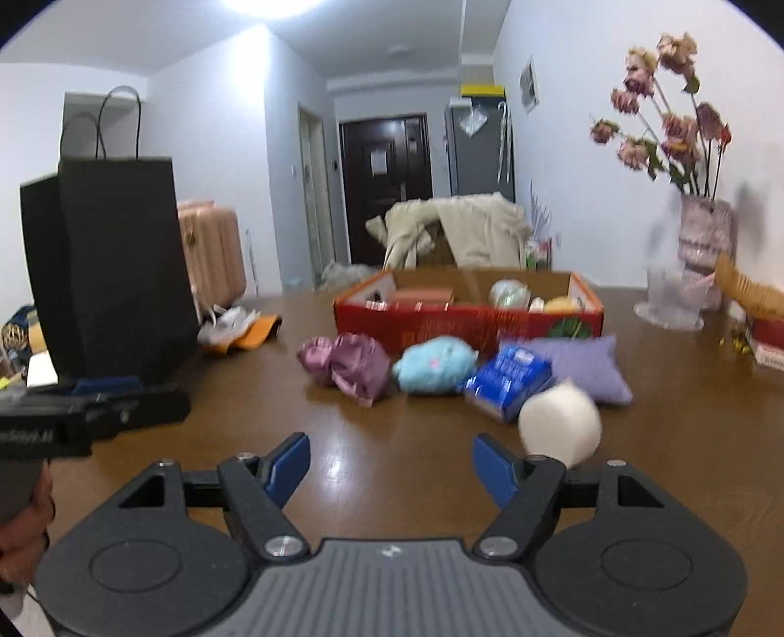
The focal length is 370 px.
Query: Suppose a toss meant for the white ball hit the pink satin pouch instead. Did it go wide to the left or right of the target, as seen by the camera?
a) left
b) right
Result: a
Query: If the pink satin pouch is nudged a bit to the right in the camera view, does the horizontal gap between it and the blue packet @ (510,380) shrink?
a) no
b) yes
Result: b
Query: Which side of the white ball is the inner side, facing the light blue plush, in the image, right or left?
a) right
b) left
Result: b
